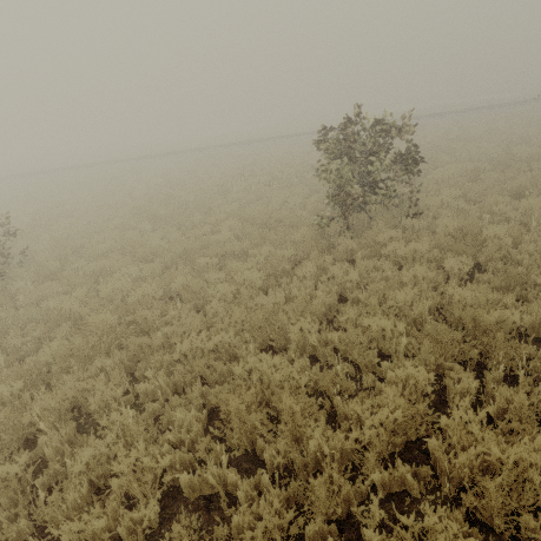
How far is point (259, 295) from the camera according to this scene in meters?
7.74

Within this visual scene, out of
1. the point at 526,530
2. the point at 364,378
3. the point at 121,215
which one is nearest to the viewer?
the point at 526,530

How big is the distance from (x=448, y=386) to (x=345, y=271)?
12.4ft

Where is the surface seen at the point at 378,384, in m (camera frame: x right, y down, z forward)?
(1.45, 1.50, 4.97)

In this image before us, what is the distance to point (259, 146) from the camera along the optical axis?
3182 cm

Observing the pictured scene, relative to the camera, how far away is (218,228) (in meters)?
11.6

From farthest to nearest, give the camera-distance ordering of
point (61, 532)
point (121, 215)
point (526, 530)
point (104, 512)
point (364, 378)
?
point (121, 215) → point (364, 378) → point (104, 512) → point (61, 532) → point (526, 530)

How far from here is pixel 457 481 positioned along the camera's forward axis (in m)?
3.68

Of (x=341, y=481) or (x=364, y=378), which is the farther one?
(x=364, y=378)

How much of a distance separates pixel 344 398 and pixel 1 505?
392 cm

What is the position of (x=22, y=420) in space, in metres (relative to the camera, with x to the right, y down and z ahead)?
(-3.13, 1.89, 5.32)

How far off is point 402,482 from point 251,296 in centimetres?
463

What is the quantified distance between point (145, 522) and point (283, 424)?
5.12 feet

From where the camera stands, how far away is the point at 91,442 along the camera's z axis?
4.97 m

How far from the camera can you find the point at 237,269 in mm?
8680

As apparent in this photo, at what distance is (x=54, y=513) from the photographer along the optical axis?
4092 millimetres

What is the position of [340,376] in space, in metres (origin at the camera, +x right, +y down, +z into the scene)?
(0.97, 1.43, 5.16)

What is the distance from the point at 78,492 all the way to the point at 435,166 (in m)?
15.9

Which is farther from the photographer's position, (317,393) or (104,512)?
(317,393)

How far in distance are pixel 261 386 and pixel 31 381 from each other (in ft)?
12.5

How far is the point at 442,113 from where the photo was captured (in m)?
31.6

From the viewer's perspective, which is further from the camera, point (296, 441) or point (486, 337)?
point (486, 337)
